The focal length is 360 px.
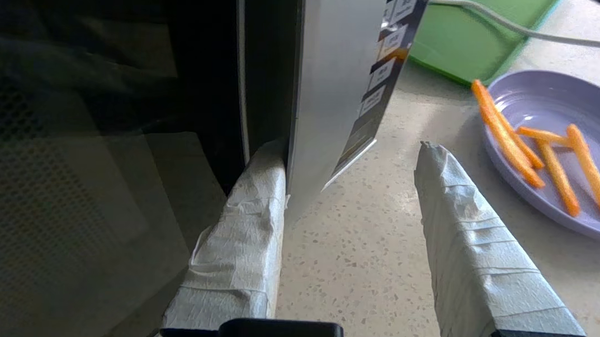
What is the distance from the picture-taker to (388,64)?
0.566ft

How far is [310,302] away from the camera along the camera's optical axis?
0.21 meters

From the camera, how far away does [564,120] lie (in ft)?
1.09

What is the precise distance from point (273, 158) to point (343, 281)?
0.424ft

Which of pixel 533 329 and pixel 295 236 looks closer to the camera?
pixel 533 329

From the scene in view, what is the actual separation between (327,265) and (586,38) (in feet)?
1.50

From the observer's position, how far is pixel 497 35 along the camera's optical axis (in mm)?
398

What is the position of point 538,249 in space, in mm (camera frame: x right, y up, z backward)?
(178, -60, -255)

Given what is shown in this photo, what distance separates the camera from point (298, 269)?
0.720 feet

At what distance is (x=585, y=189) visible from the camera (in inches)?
11.30

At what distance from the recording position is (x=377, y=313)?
0.686ft

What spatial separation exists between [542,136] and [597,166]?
64mm

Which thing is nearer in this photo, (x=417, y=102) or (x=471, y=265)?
(x=471, y=265)

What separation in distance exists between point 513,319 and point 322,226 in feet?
0.57

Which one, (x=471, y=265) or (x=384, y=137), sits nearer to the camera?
(x=471, y=265)

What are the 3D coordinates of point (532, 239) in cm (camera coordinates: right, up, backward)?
(17.5, -5.4, -25.9)

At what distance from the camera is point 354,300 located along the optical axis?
21.2 cm
